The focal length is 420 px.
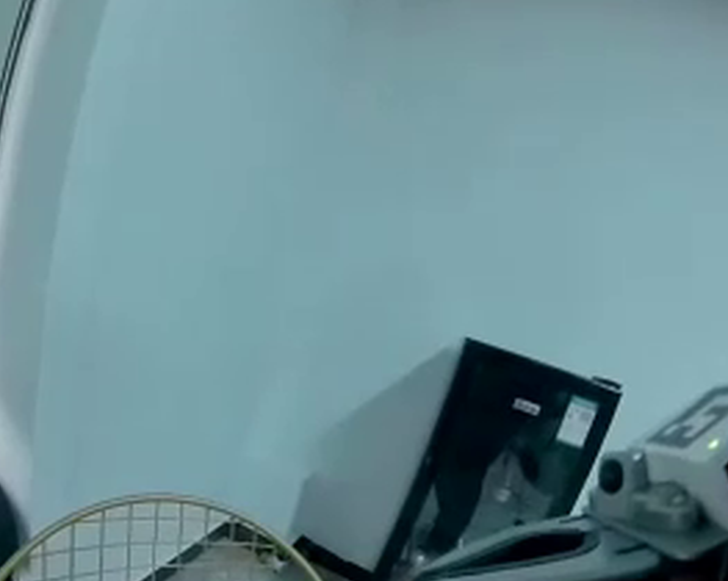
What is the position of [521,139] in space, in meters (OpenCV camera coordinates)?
(0.529, -0.503, 1.430)

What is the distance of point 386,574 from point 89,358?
3.067 ft

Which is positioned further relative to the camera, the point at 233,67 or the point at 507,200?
the point at 507,200

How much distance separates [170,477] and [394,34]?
168.8 centimetres

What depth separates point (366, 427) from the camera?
1.439 meters

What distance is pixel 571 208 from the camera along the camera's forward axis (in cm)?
138.2

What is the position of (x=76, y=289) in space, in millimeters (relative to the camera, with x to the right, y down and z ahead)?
(-467, -21, 588)

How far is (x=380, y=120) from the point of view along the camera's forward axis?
4.981 feet

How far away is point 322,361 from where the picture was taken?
1485mm

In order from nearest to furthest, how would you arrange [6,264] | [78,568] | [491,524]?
[6,264] → [78,568] → [491,524]

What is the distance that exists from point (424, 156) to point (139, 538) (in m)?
1.499

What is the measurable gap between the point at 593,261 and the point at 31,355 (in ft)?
4.994

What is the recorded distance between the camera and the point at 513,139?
143.4cm

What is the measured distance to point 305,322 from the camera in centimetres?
150.6

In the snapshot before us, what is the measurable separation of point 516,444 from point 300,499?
2.923 feet

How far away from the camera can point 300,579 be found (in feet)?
4.218

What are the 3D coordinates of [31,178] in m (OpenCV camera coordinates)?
(-0.525, -0.215, 0.555)

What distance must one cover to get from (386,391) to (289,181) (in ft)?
2.497

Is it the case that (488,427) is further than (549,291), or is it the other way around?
(549,291)

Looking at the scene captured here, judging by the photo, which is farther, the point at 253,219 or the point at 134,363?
the point at 253,219

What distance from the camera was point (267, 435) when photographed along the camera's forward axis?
148.7 centimetres

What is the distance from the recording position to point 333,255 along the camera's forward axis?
1.510 m

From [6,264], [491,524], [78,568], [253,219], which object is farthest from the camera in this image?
[253,219]
